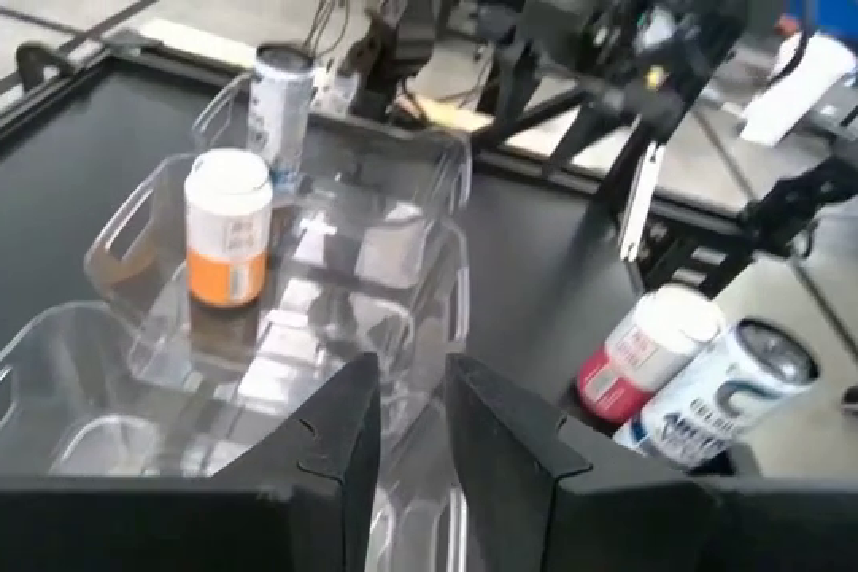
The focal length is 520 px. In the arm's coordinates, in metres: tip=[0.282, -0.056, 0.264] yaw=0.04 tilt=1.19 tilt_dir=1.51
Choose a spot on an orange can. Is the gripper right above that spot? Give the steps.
Orange can: pixel (228, 185)
Spot straight below the gripper: below the picture
Gap right in the picture ≈ -0.085 m
Gap up in the picture ≈ 0.260 m
Picture right, in the arm's axes = (cos(yaw), sin(yaw)) = (cos(0.04), sin(0.04)) = (0.999, 0.040)
Picture up, in the arm's axes = (-sin(yaw), cos(yaw)) = (-0.040, 0.999)
Move = gap right * picture right + gap up * picture up = -0.085 * (0.999, 0.040) + 0.260 * (-0.040, 0.999) = (-0.095, 0.256) m
New position = tip + move = (0.282, -0.056) + (-0.095, 0.256) = (0.187, 0.200) m
Length of the move = sqrt((-0.095)^2 + 0.256^2) = 0.273 m
Lined up (within 0.02 m)? 0.273 >= 0.02, so no
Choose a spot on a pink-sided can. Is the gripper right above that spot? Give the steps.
Pink-sided can: pixel (672, 323)
Spot straight below the gripper: below the picture
Gap right in the picture ≈ 0.257 m
Gap up in the picture ≈ 0.202 m
Picture right, in the arm's axes = (cos(yaw), sin(yaw)) = (cos(0.04), sin(0.04)) = (0.999, 0.040)
Picture up, in the arm's axes = (-sin(yaw), cos(yaw)) = (-0.040, 0.999)
Move = gap right * picture right + gap up * picture up = 0.257 * (0.999, 0.040) + 0.202 * (-0.040, 0.999) = (0.249, 0.212) m
New position = tip + move = (0.282, -0.056) + (0.249, 0.212) = (0.531, 0.156) m
Length of the move = sqrt(0.249^2 + 0.212^2) = 0.327 m
Lined up (within 0.02 m)? 0.327 >= 0.02, so no
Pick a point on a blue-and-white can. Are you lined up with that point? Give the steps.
Blue-and-white can: pixel (753, 371)
Spot straight below the gripper: below the picture
Gap right in the picture ≈ 0.269 m
Gap up in the picture ≈ 0.139 m
Picture right, in the arm's axes = (cos(yaw), sin(yaw)) = (cos(0.04), sin(0.04)) = (0.999, 0.040)
Picture up, in the arm's axes = (-sin(yaw), cos(yaw)) = (-0.040, 0.999)
Move = gap right * picture right + gap up * picture up = 0.269 * (0.999, 0.040) + 0.139 * (-0.040, 0.999) = (0.263, 0.150) m
New position = tip + move = (0.282, -0.056) + (0.263, 0.150) = (0.545, 0.094) m
Length of the move = sqrt(0.263^2 + 0.150^2) = 0.303 m
Lined up (within 0.02 m)? 0.303 >= 0.02, so no
